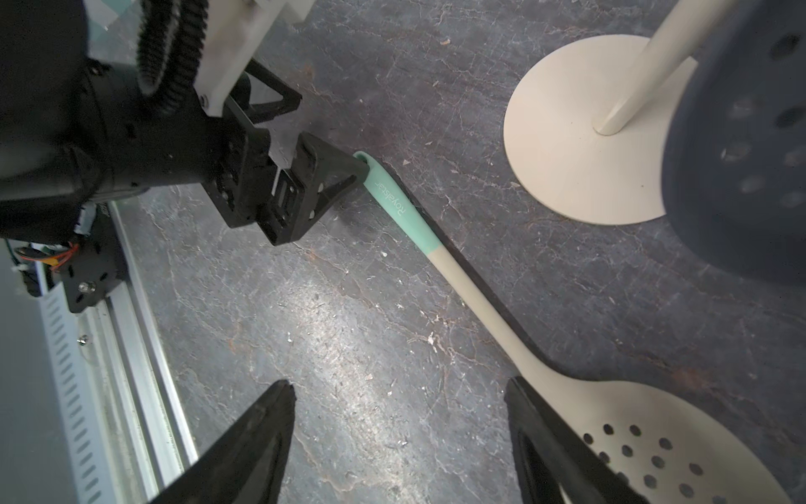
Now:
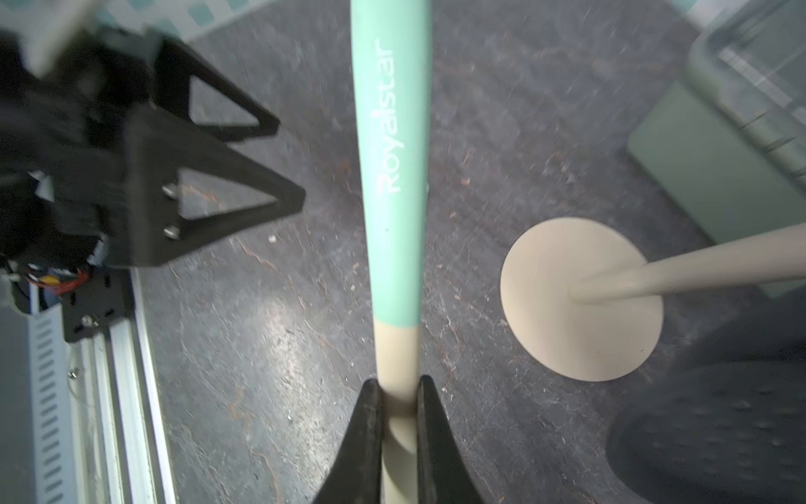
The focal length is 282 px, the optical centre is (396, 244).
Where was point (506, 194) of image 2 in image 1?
[496, 40]
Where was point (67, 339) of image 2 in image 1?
[72, 310]
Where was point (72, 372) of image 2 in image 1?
[81, 339]
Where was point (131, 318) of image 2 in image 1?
[126, 279]
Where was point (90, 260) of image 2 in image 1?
[77, 230]
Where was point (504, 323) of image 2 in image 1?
[515, 184]
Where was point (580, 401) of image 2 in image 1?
[628, 251]
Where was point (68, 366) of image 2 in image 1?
[78, 335]
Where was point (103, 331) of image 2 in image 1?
[103, 296]
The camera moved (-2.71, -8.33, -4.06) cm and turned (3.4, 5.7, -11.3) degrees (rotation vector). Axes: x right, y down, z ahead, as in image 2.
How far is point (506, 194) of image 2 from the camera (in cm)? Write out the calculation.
Same point in image 1: (496, 40)
Lens distortion: small, but non-square pixels can throw off triangulation
Estimated depth ≈ 30.6 cm
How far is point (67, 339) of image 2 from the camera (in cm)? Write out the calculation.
Same point in image 1: (72, 310)
Lens distortion: small
With the camera's turn undone = (72, 310) rotated by (-3.4, -5.7, 11.3) degrees = (-16, 260)
Parallax in x = -16 - 67 = -83 px
Pixels from centre = -16 - 396 = -412 px
Depth = (focal length · move right - pixels from centre · move ahead) / parallax = (282 · (-2.71) - (-412) · (-4.06)) / (-83) = (-764.22 - 1672.72) / (-83) = -2436.94 / (-83) = 29.4 cm
